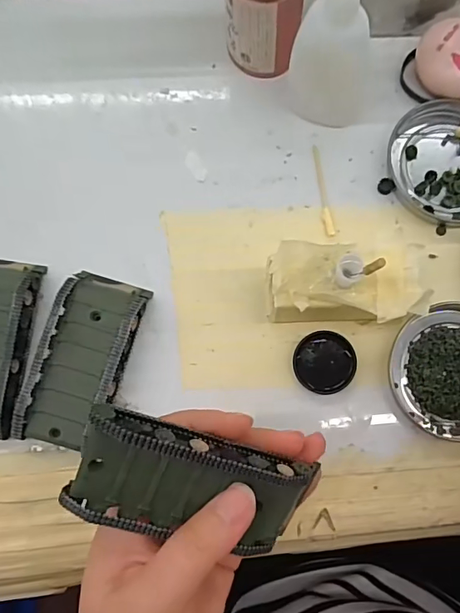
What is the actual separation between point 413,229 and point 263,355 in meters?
0.12

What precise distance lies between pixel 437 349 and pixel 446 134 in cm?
14.0

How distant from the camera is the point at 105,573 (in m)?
0.18

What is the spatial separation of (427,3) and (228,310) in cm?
22.4

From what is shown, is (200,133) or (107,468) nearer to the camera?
(107,468)

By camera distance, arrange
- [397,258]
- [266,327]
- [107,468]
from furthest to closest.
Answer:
[266,327] → [397,258] → [107,468]

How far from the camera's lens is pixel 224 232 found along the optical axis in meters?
0.29

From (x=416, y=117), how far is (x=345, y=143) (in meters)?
0.05

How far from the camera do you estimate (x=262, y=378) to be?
0.888 feet

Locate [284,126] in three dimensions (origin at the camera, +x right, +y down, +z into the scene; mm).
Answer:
(37, -108, 312)

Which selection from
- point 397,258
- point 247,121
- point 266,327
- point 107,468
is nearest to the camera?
point 107,468

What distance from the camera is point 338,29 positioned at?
25.6 centimetres

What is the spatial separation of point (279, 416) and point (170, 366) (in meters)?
0.07

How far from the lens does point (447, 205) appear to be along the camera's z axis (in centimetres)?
29.3

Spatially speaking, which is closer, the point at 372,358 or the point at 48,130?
the point at 372,358

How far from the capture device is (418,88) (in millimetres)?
309

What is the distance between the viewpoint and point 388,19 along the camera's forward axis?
32.0 cm

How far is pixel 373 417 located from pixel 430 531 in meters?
0.07

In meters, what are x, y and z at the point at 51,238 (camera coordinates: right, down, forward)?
(-0.101, -0.036, 0.299)

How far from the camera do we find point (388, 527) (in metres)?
0.24

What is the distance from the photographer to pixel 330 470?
0.25 m

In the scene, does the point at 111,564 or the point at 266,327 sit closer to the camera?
the point at 111,564

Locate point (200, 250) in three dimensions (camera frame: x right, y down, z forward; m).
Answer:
(-0.015, -0.030, 0.292)
